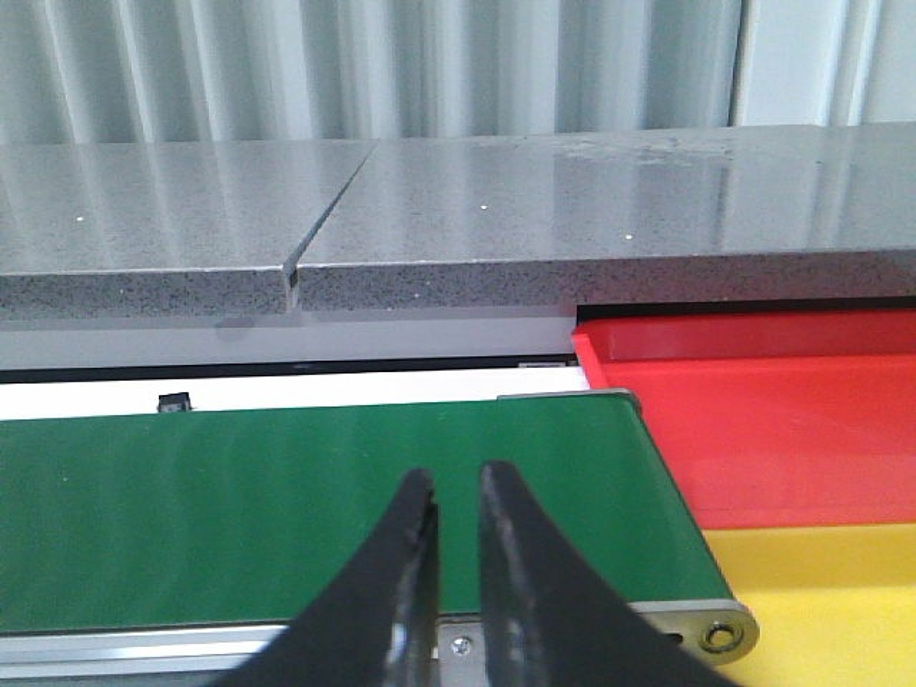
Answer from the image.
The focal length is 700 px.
[request] How far do I need to slide sideways to line up with the yellow tray at (x=827, y=593)? Roughly is fine. Reply in plain English.
[reply] Measured left/right from the fingertips, the yellow tray at (x=827, y=593) sits 174 millimetres to the right.
[request] left or right of the gripper, the red tray at (x=780, y=414)? Reply in plain English.
[reply] Compared with the jaws, the red tray at (x=780, y=414) is off to the right.
[request] From the camera, how far is the yellow tray at (x=827, y=593)? Roughly is fine. Reply in plain English.
[reply] The yellow tray at (x=827, y=593) appears at a camera distance of 333 millimetres.
[request] Tool tip moves 100 millimetres along its heading. Still short of the red tray at (x=780, y=414) afterwards? Write 1 for yes and 0 for no.
[reply] 1
